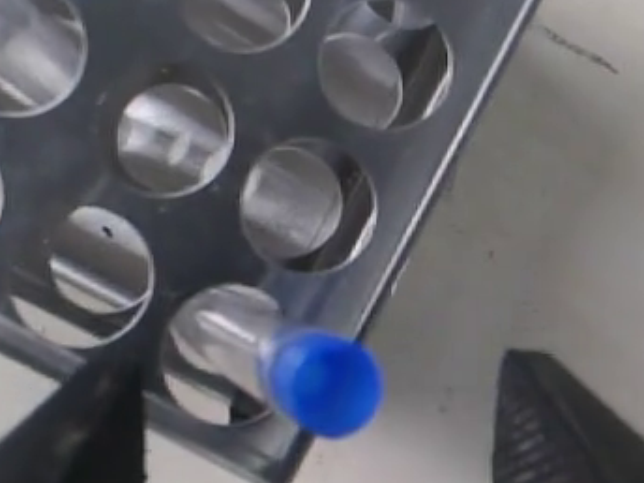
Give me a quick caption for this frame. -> A clear tube with a blue top leans in a corner hole of a metal rack, with dark gripper fingers at the bottom edge of the view.
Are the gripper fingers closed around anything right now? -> No, nothing between them.
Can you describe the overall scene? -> A shiny metal rack with round holes fills the left and upper part of the view, sitting on a pale, slightly marked surface. A clear tube with a bright blue top stands tilted in the hole near the rack's lower corner, and the other holes in view look empty. Two blurry dark gripper fingers show at the lower left and lower right.
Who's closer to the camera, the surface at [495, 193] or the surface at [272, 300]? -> surface at [272, 300]
